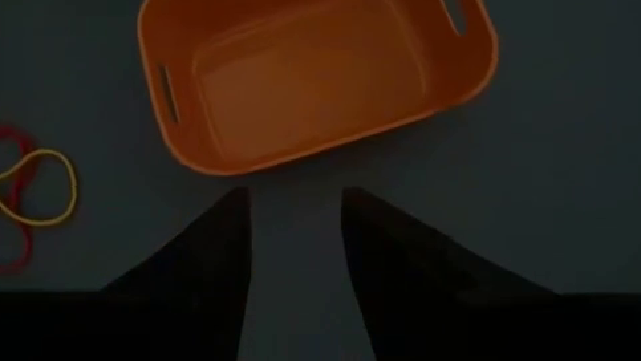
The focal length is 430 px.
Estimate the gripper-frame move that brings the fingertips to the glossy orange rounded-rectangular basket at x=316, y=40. right by 2.2cm, up by 1.6cm and forward by 16.3cm
